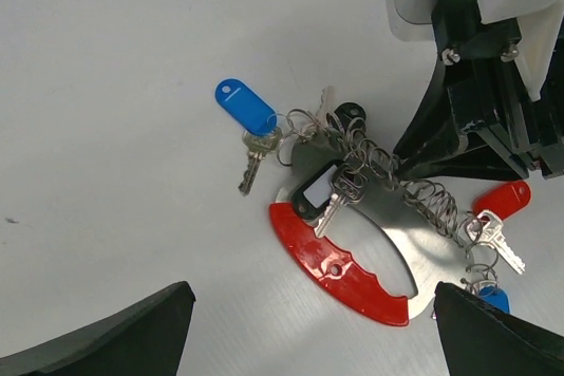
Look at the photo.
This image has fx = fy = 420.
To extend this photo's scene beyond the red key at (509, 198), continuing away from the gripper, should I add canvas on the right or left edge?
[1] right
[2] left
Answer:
1
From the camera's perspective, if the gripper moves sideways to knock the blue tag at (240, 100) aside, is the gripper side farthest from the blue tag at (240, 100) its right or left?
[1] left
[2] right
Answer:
2
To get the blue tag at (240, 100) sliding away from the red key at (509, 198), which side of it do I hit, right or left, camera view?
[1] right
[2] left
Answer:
1
